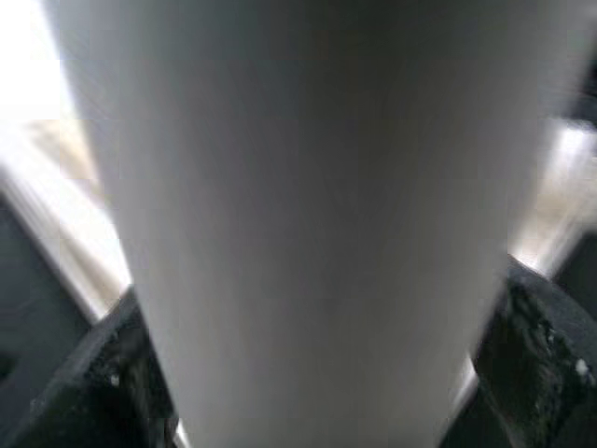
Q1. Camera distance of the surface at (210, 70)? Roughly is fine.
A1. Looks like 4 cm.

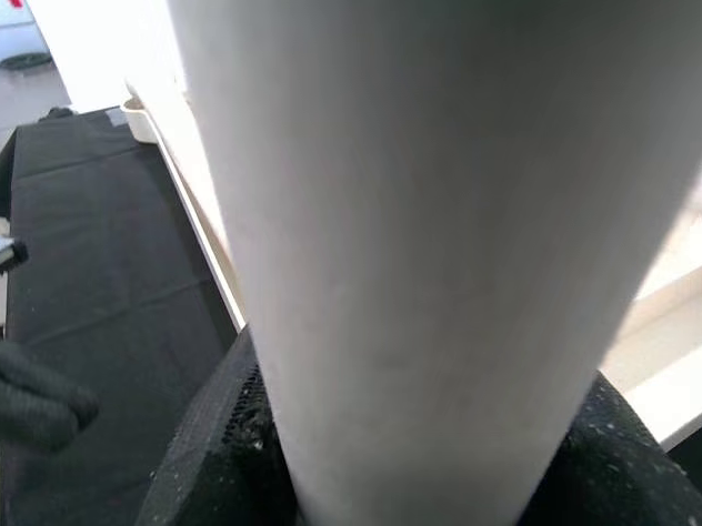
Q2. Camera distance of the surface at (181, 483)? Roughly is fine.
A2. Looks like 6 cm.

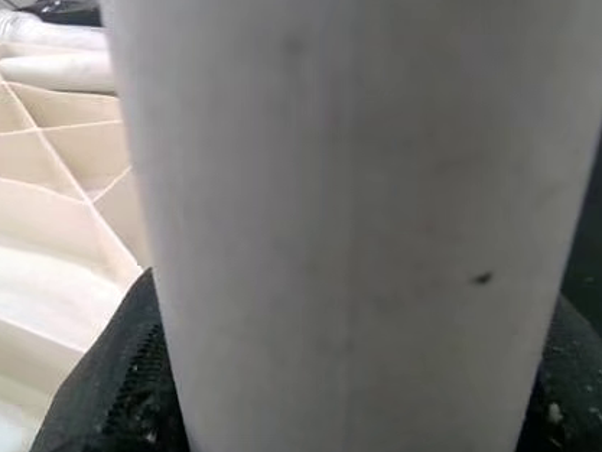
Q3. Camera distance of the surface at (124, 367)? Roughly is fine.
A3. Looks like 6 cm.

